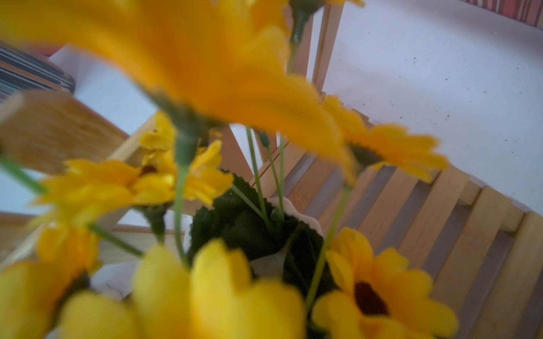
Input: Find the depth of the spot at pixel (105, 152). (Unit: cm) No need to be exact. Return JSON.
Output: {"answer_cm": 6}
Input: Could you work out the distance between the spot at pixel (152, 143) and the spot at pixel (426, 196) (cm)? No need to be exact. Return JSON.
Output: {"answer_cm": 21}
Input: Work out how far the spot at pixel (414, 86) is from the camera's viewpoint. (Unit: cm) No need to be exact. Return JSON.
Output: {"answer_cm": 23}
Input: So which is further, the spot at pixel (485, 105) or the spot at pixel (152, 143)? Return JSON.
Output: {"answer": "spot at pixel (485, 105)"}
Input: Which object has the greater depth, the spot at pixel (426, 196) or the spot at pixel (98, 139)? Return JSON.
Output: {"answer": "spot at pixel (426, 196)"}
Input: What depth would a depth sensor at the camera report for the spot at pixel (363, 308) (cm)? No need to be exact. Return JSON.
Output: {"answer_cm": 6}
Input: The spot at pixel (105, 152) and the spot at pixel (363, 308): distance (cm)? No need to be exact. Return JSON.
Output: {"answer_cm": 10}
